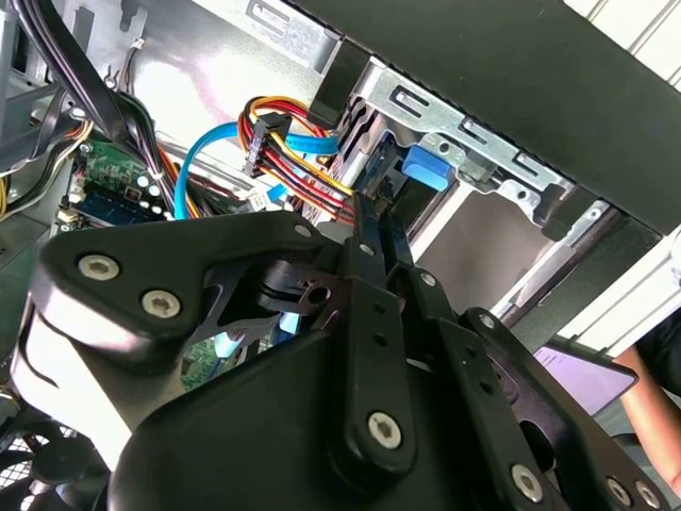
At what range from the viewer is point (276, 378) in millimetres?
73

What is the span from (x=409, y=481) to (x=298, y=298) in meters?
0.054

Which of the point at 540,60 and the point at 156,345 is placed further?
the point at 540,60

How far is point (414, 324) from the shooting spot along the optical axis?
10.9 centimetres

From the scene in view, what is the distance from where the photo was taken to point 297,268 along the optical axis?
0.347 feet

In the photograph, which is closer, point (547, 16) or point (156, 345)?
point (156, 345)

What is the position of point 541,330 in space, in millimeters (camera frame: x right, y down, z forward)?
(82, 32, 170)

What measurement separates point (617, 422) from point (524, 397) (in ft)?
2.531

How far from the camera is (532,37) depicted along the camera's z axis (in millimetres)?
115

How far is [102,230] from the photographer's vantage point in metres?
0.079

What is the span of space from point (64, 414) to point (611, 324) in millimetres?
454

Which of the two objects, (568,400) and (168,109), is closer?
(568,400)

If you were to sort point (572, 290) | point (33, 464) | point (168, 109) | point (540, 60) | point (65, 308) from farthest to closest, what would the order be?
point (33, 464) → point (168, 109) → point (572, 290) → point (540, 60) → point (65, 308)

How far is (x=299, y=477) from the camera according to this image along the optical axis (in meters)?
0.060

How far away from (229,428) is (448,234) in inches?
9.58

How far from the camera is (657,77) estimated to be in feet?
0.396

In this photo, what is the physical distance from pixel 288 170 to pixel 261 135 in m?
0.015

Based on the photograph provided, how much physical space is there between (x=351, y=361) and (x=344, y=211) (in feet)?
0.265

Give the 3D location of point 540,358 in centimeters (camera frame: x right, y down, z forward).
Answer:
(19.6, 10.3, 40.9)

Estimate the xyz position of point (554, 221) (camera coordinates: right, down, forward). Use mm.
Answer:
(78, -11, 151)

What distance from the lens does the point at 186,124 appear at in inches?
11.77

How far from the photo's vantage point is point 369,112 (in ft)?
0.641

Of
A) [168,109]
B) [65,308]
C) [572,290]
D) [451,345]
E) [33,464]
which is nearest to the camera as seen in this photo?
[65,308]
